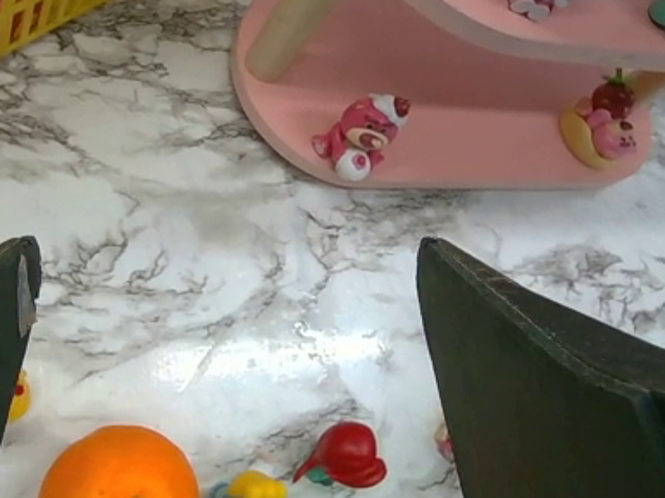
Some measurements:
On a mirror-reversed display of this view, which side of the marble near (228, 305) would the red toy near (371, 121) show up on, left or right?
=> left
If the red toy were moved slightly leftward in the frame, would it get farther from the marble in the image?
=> no
